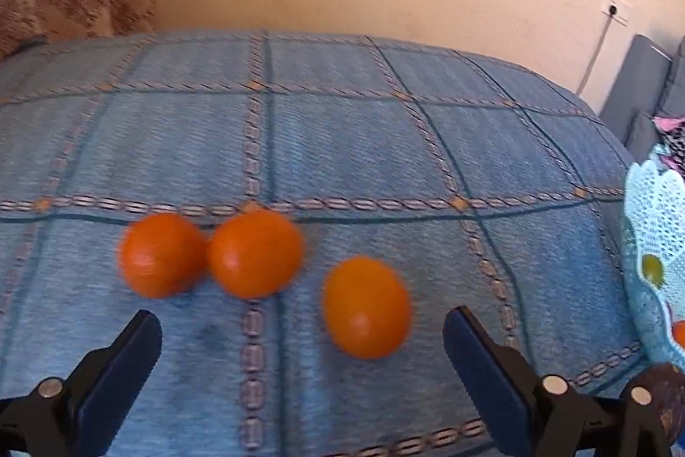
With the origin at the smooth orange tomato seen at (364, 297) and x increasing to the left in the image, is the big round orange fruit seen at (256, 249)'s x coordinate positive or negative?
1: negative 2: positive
2
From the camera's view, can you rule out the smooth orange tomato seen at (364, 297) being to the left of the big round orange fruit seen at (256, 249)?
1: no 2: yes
2
